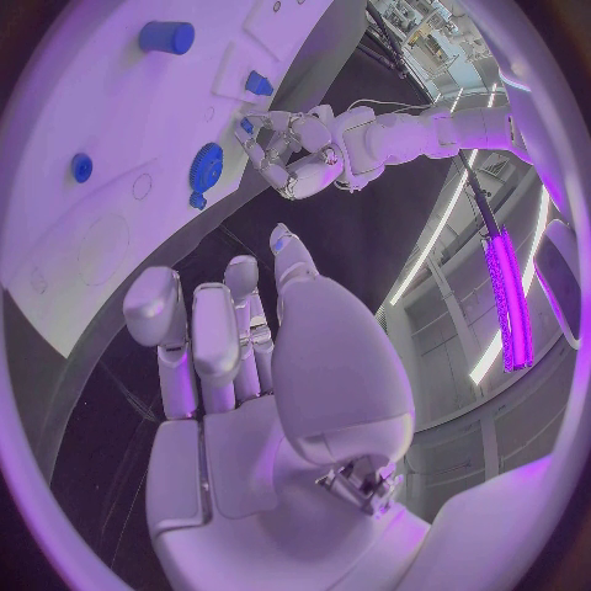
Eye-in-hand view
Query: So which is further, the spot at (245, 171) or the spot at (207, 152)?
Result: the spot at (245, 171)
Query: i need the depth for the spot at (365, 253)
[cm]
Result: 104.9 centimetres
Query: depth of the spot at (219, 124)
[cm]
Result: 16.3 centimetres
Query: The spot at (239, 132) is how far from the camera? [cm]
Result: 19.8 centimetres
Query: Does the spot at (168, 170) lie beyond 30 centimetres of the camera?
Result: nope
Query: Work out how far the spot at (181, 249) is from the camera's viewpoint. [cm]
Result: 26.5 centimetres
Query: Can you measure the spot at (207, 152) to the spot at (239, 132)? [cm]
Result: 6.7 centimetres
Query: Please compute the straight-line distance between the spot at (168, 170) and the spot at (245, 171). [cm]
Result: 23.8 centimetres
